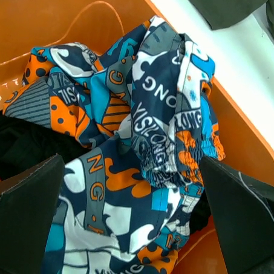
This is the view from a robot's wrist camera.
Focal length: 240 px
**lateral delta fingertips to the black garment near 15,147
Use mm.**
Left: 140 mm.

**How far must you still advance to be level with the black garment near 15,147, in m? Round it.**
0.08 m.

